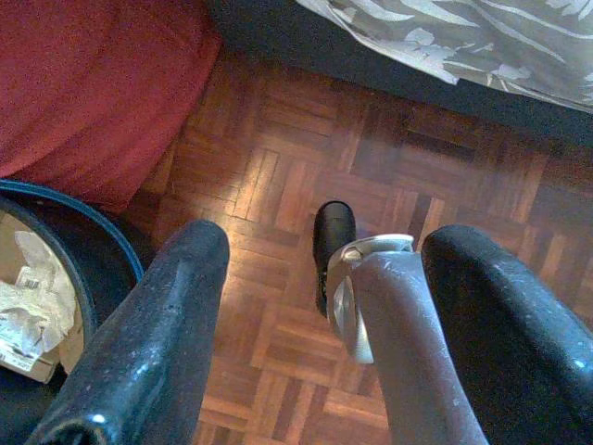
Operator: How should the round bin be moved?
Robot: Keep it upright to avoid spills.
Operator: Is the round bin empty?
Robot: No, there are things inside it.
Operator: Taking depth into account, what's the distance between point (24, 89) and the parquet floor at (277, 121) in cm?
Robot: 36.8cm or so.
Operator: Which one is closer up, point (504, 77) or the parquet floor at (277, 121)?
Robot: Point (504, 77) is the nearer one.
Operator: how much deeper in the frame is point (414, 60) than point (24, 89)
(in cm)
Robot: That's about 7.6cm.
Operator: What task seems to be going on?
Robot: The gripper seems to be handling a grey and black object above the floor.
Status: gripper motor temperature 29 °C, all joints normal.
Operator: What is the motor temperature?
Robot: 29 °C
Operator: For this image, determine the depth of point (402, 182). (in cm)
Robot: The camera is 64.1cm from point (402, 182).
